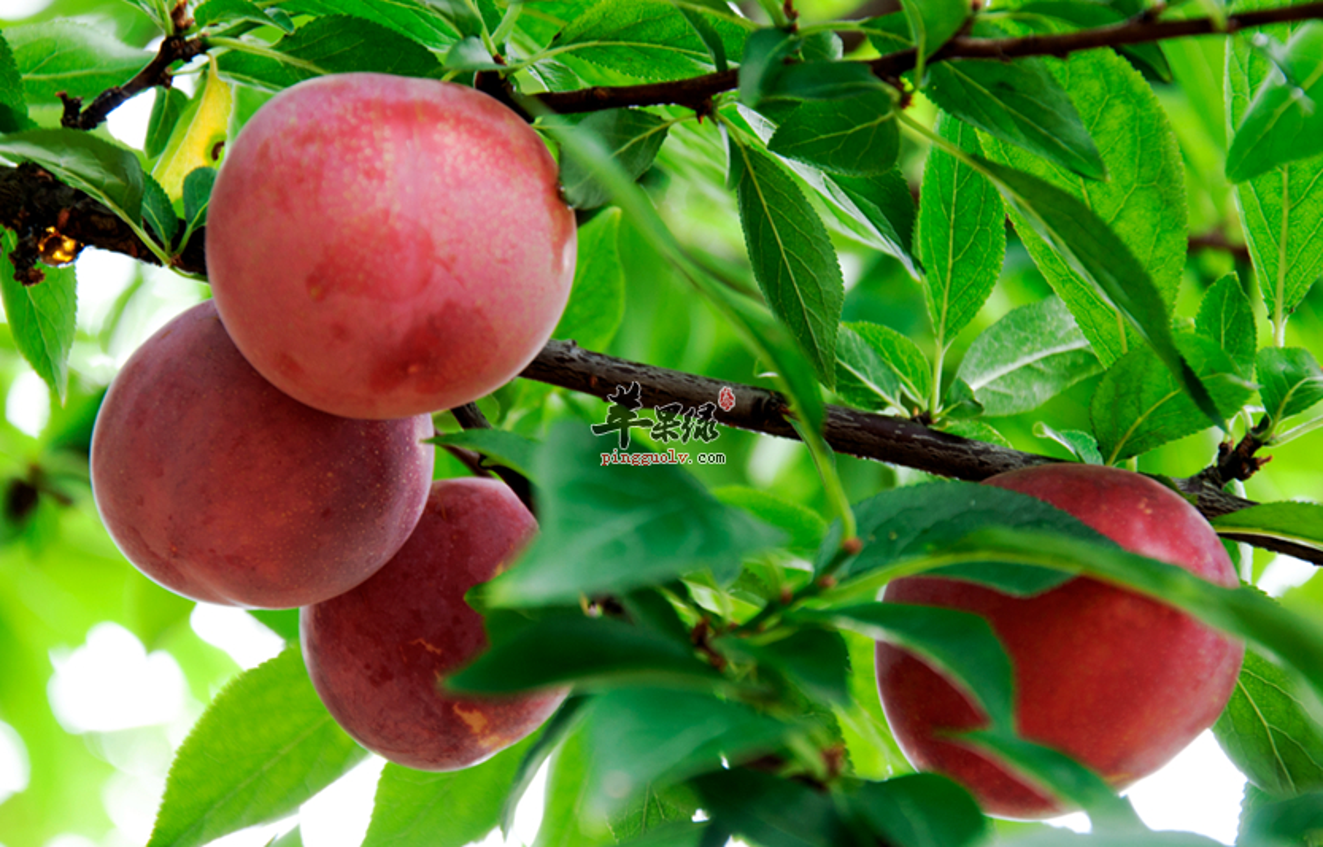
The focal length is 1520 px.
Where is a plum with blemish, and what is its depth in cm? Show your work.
Position in the image: (388, 245)
Edges: (207, 223), (572, 270)
Span in pixels = sqrt((572 - 207)^2 + (270 - 223)^2) = 368 px
True span: about 4.9 cm
Depth = focal length * true span / span in pixels = 1520 * 4.9 / 368 = 20.2 cm
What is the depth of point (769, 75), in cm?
20.4
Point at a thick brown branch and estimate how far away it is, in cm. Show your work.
Position in the image: (839, 429)
Edges: (534, 359), (1322, 556)
Span in pixels = sqrt((1322 - 534)^2 + (556 - 359)^2) = 812 px
True span: about 14.1 cm
Depth = focal length * true span / span in pixels = 1520 * 14.1 / 812 = 26.4 cm
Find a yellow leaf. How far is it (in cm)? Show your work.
Position in the image: (196, 135)
Edges: (165, 193), (223, 83)
Span in pixels = sqrt((223 - 165)^2 + (193 - 83)^2) = 124 px
True span: about 2.4 cm
Depth = focal length * true span / span in pixels = 1520 * 2.4 / 124 = 29.4 cm
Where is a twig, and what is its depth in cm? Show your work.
Position in the image: (132, 86)
Edges: (61, 124), (202, 40)
Span in pixels = sqrt((202 - 61)^2 + (124 - 40)^2) = 164 px
True span: about 2.8 cm
Depth = focal length * true span / span in pixels = 1520 * 2.8 / 164 = 26.0 cm
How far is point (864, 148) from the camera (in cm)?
22.3
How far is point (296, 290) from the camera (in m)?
0.198
